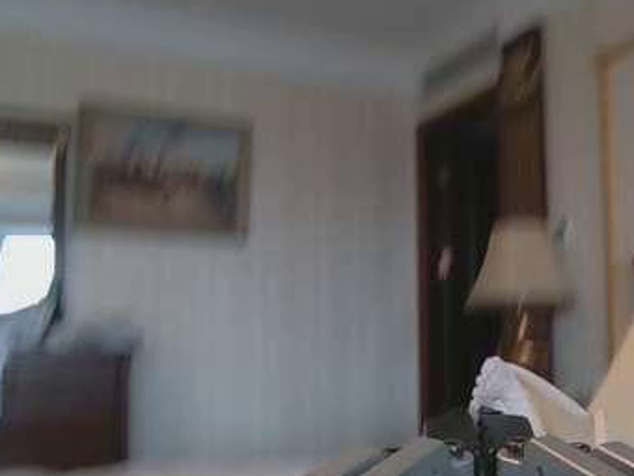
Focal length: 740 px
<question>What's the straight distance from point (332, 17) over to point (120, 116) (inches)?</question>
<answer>45.4</answer>
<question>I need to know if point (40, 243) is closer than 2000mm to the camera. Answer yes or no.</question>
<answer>No</answer>
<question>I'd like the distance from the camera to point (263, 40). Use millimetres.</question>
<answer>3993</answer>
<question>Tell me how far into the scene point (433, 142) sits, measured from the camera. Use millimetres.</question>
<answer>4121</answer>
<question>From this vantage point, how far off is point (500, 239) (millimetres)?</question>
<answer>2842</answer>
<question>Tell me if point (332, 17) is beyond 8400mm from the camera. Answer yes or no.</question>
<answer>No</answer>
